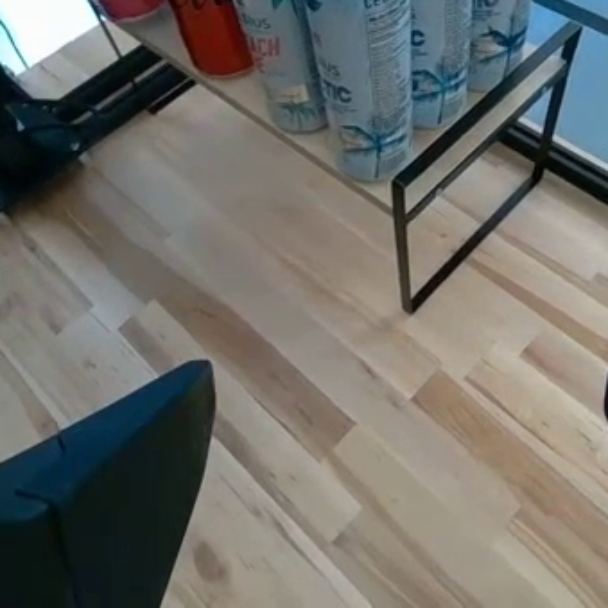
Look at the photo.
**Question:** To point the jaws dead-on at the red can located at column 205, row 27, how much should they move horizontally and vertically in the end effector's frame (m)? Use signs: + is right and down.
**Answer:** [-0.137, -0.085]

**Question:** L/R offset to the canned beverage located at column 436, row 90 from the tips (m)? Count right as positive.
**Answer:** 0.034

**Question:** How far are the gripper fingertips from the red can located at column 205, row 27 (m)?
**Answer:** 0.416

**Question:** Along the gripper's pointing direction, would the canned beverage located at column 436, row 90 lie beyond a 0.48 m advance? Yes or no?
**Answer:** no

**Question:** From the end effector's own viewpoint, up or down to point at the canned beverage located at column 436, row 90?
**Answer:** up

